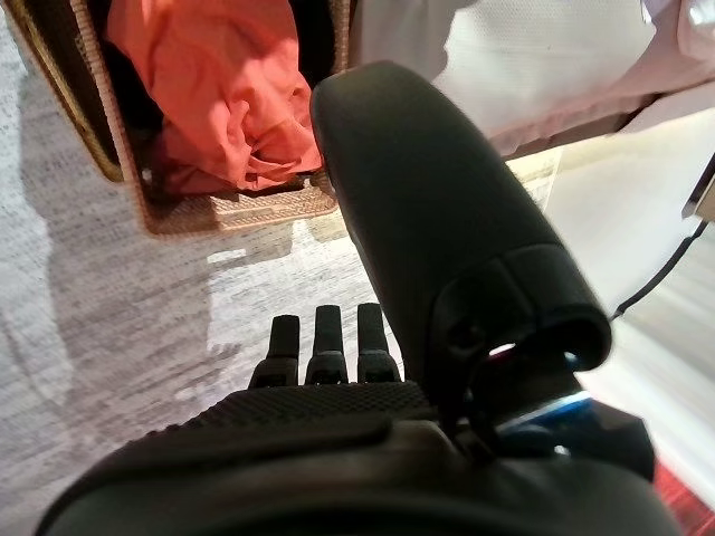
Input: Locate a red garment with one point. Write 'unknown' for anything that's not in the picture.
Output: (225, 78)
